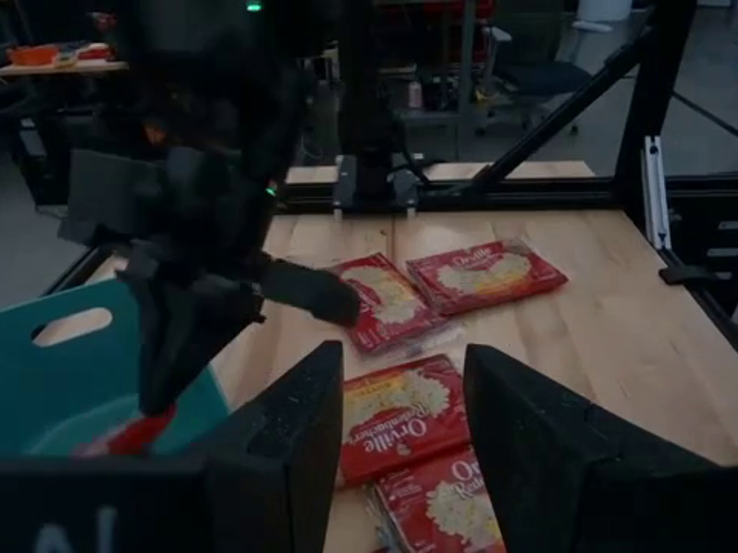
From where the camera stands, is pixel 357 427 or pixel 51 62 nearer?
pixel 357 427

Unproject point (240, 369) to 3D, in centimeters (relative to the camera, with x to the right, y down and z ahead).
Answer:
(-12.5, 9.0, 48.1)

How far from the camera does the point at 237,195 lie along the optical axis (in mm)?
251

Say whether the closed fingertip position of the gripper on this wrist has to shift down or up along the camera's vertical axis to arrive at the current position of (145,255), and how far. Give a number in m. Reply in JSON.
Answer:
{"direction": "up", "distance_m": 0.031}

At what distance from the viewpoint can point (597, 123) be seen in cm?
344.8

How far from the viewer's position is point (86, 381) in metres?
0.424

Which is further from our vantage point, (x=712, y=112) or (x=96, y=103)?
(x=712, y=112)

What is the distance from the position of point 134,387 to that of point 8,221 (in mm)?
3068

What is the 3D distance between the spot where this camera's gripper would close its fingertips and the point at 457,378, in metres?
0.346

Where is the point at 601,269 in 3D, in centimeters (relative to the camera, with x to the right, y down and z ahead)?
(28.2, -0.8, 60.1)

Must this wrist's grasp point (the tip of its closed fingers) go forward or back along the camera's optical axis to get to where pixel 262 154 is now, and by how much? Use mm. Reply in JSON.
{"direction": "forward", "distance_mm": 155}

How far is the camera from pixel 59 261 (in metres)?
2.452

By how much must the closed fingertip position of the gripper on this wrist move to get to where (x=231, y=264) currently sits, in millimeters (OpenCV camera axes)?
(-82, -26, 151)

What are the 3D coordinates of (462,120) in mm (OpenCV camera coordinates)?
(624, -1046, 3348)

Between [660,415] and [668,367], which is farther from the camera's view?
[668,367]

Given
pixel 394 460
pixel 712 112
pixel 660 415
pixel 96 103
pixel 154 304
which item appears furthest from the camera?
pixel 712 112

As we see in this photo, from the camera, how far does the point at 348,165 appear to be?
32.23 inches

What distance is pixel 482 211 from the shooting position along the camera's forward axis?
0.741m

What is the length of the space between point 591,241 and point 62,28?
3899 mm

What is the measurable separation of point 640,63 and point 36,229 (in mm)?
3071

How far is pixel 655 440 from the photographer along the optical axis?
0.065 metres

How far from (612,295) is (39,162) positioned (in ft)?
10.841

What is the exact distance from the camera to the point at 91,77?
113.24 inches

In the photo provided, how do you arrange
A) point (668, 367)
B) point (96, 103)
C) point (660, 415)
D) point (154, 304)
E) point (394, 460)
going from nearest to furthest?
point (154, 304)
point (394, 460)
point (660, 415)
point (668, 367)
point (96, 103)

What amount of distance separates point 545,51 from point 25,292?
3418 mm

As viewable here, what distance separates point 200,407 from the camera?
413 mm

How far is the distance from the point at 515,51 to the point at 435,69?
0.565 metres
